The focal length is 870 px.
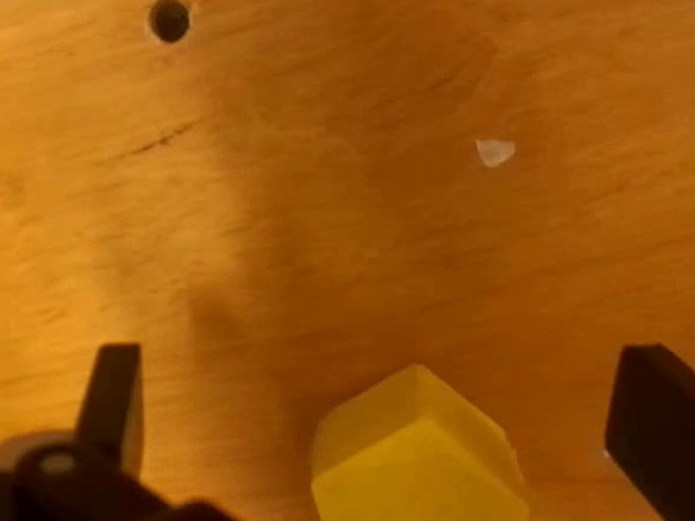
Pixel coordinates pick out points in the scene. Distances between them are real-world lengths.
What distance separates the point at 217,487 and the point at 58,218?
0.242 feet

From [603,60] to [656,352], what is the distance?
6.3 centimetres

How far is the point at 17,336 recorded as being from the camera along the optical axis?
201 millimetres

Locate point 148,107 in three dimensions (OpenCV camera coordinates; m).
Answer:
(-0.044, -0.034, 0.192)

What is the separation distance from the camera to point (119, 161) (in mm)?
194

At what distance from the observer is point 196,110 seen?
0.192m

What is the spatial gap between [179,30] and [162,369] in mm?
77

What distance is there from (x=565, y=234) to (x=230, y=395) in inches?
3.21

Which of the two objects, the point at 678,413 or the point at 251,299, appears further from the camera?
the point at 251,299

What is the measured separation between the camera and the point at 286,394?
199 millimetres

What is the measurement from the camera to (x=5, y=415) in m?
0.204

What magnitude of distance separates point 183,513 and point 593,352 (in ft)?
0.406

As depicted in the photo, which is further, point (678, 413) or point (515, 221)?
point (515, 221)

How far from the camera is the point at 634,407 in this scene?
0.525 feet

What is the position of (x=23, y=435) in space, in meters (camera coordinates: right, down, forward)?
(-0.078, 0.042, 0.201)

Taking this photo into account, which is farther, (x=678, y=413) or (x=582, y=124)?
(x=582, y=124)

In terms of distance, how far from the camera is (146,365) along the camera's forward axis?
0.200m

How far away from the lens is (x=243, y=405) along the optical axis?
20.0 cm

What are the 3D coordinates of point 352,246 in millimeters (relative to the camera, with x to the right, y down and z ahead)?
(1, -3, 194)

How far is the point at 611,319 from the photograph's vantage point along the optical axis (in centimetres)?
19.3

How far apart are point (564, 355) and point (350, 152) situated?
0.208 ft
